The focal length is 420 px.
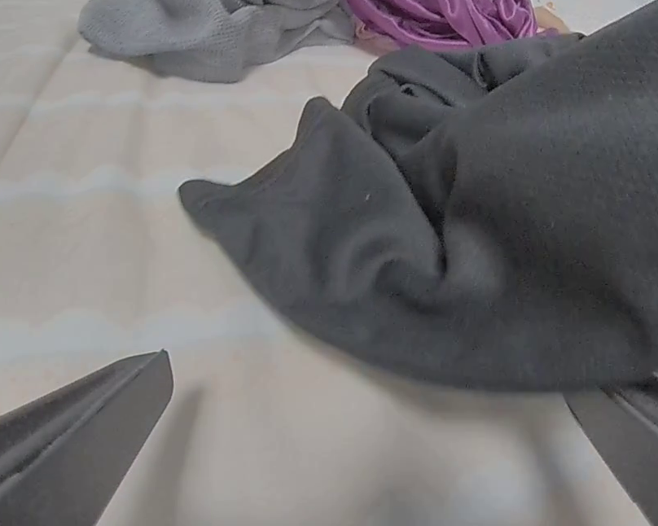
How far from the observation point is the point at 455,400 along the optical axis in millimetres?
134

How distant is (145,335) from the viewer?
134 millimetres

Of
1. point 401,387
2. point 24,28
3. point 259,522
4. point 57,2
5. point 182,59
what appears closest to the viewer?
point 259,522

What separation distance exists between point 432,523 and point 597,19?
814 mm

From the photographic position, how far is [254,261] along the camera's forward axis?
0.155 meters

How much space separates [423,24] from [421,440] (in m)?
0.315

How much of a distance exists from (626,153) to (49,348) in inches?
6.37

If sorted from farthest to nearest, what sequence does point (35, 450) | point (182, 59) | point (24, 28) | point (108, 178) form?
1. point (24, 28)
2. point (182, 59)
3. point (108, 178)
4. point (35, 450)

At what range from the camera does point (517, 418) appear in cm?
13.1

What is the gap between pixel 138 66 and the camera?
251mm

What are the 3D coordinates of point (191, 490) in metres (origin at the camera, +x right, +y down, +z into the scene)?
(-0.036, 0.060, 0.106)

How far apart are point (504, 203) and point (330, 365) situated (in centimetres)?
7.5

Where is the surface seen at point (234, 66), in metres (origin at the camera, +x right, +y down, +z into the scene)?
(-0.064, -0.124, 0.251)

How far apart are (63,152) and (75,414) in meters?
0.158

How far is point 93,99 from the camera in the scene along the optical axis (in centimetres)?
21.8

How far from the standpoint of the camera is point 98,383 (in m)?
0.085

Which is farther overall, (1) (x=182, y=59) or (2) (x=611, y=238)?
(1) (x=182, y=59)

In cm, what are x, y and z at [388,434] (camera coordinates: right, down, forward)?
(1.7, 5.1, 12.4)

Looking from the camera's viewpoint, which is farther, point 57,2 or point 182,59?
point 57,2

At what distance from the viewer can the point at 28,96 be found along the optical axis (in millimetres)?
208

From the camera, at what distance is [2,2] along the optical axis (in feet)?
1.030

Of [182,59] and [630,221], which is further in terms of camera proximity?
[182,59]
